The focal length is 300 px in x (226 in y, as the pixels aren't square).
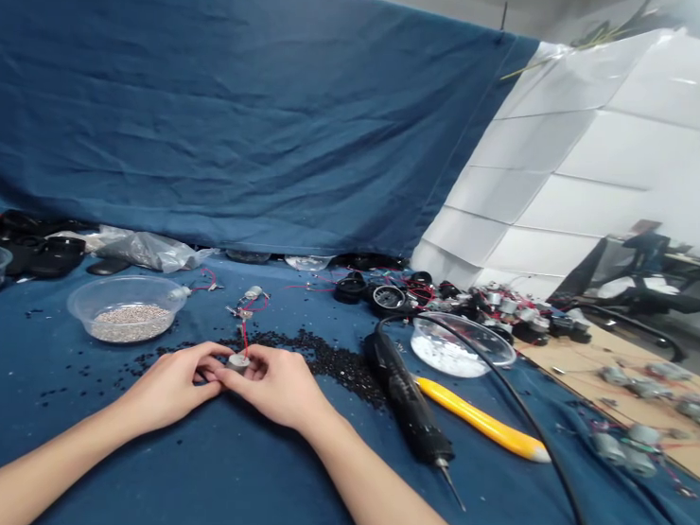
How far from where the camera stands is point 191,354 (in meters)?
0.283

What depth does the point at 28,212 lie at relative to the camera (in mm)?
475

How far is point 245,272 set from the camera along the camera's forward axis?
0.627m

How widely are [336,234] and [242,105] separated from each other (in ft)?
1.271

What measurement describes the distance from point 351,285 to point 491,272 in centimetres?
30.5

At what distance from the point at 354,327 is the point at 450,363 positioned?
152 mm

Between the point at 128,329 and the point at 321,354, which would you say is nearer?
the point at 128,329

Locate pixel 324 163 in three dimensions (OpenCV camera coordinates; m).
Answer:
(-0.055, -0.274, 0.632)

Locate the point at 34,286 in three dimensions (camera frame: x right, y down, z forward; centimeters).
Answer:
(-48.1, 5.0, 36.5)

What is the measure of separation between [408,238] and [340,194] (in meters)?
0.239

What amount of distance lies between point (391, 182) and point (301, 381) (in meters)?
0.578

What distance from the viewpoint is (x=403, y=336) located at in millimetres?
553

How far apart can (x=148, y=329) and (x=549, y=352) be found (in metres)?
0.671

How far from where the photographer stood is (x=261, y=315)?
48.1 cm

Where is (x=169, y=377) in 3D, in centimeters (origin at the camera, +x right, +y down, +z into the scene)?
(-16.9, 14.5, 25.5)

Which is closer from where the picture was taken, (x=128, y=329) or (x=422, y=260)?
(x=128, y=329)

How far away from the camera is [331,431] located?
27.0 cm

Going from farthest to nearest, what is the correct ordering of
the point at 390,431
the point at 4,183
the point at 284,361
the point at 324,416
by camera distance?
the point at 4,183, the point at 390,431, the point at 284,361, the point at 324,416

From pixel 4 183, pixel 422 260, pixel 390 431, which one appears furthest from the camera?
pixel 422 260

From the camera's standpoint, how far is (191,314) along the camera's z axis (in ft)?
1.404

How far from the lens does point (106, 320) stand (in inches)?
13.77

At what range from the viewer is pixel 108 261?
0.494 m

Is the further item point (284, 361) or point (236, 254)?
point (236, 254)
